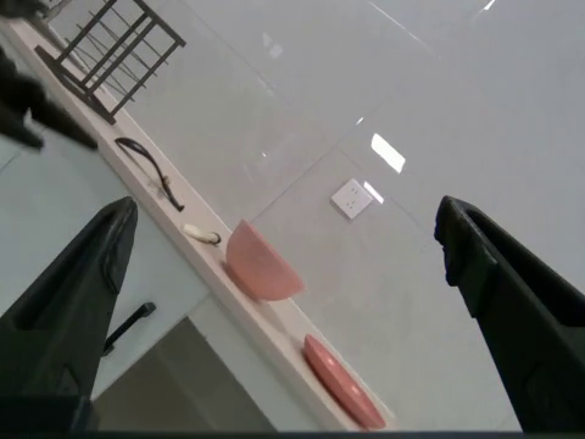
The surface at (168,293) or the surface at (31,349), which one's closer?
surface at (31,349)
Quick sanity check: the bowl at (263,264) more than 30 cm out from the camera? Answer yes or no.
yes
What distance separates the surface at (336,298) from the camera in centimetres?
108.5
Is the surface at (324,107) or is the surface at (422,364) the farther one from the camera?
surface at (324,107)
